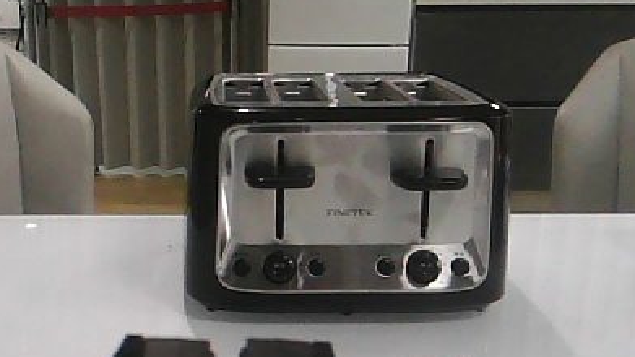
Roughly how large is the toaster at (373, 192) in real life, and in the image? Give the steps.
Real span ≈ 25.0 cm
Opposite edges: (188, 190), (506, 195)
Apparent span = √((506 - 188)² + (195 - 190)²) = 318 px
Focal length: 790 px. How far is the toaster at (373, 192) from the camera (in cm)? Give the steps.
Depth = focal length · real span / apparent span = 790 · 25.0 / 318 = 62.1 cm
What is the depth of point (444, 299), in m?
0.64
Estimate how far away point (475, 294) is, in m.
0.64
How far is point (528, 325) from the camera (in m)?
0.65
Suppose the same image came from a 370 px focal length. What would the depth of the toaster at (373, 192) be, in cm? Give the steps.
Depth = focal length · real span / apparent span = 370 · 25.0 / 318 = 29.1 cm
